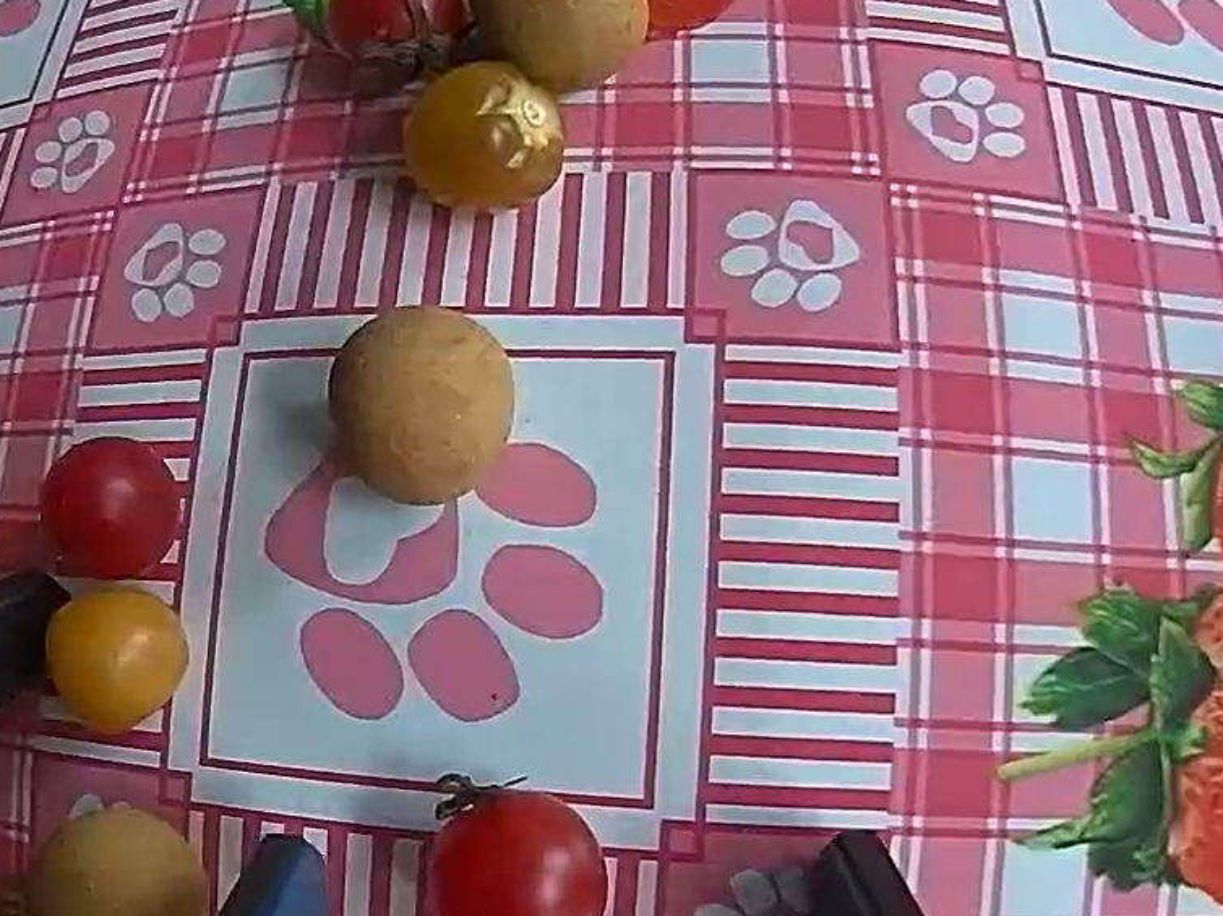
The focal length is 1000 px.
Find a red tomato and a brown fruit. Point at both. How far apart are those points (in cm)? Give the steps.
Red tomato: at (514, 876), depth ≈ 11.1 cm
Brown fruit: at (424, 402), depth ≈ 11.8 cm
Offset across the image ≈ 5.6 cm
Depth offset = 11.8 − 11.1 = 0.7 cm
Straight-line distance = √(offset across the image² + depth offset²) = √(5.6² + 0.7²) = 5.6 cm
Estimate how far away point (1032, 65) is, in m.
0.13
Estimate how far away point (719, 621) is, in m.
0.13
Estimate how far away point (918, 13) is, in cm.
13.7
